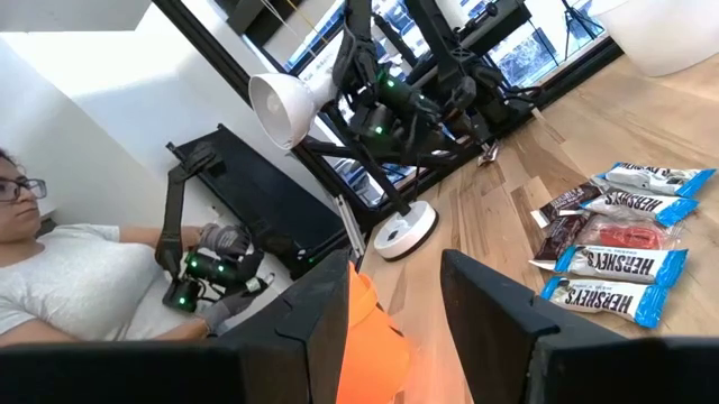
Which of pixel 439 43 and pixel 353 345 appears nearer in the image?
pixel 353 345

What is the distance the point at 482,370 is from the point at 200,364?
6.3cm

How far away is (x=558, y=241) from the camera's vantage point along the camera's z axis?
14.29 inches

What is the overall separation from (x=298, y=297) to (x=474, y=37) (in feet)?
4.13

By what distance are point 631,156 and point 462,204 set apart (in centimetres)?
25.8

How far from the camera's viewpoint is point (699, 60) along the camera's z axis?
1.448 ft

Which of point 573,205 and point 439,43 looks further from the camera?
point 439,43

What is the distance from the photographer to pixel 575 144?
49.4 centimetres

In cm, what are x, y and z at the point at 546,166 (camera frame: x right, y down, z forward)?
(25.3, -5.1, 50.5)

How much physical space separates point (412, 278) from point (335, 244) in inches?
20.87

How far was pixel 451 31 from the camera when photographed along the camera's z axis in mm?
677

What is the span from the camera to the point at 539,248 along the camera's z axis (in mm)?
382

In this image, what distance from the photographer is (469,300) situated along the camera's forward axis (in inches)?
3.34

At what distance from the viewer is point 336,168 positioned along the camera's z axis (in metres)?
0.88

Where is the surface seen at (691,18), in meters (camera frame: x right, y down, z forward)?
(0.376, -0.212, 0.418)

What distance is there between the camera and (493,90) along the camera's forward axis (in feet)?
2.25

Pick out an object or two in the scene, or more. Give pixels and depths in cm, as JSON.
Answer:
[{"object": "table", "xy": [483, 247], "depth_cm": 46.1}]

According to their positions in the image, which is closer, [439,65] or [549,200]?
[549,200]
